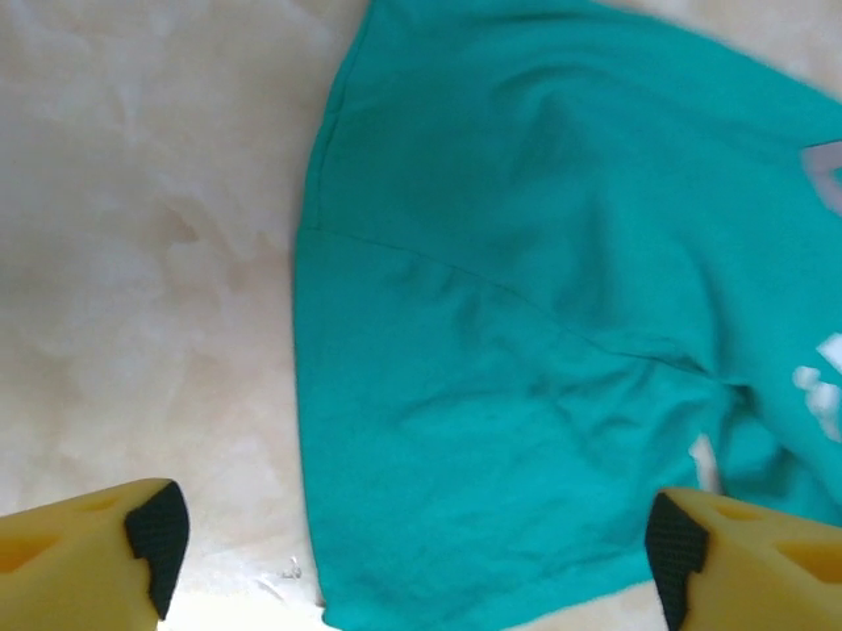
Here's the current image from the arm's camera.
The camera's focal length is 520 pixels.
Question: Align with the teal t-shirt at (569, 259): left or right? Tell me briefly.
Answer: Right, I think.

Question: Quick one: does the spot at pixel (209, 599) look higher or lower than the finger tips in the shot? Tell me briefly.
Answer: In the shot, the spot at pixel (209, 599) appears lower than the finger tips.

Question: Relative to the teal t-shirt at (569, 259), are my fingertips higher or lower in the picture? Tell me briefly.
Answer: The fingertips are lower in the picture.

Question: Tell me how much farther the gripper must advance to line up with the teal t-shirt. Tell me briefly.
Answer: 11.6 centimetres or so.

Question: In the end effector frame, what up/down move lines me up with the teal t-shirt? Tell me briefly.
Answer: 0.7 centimetres up.

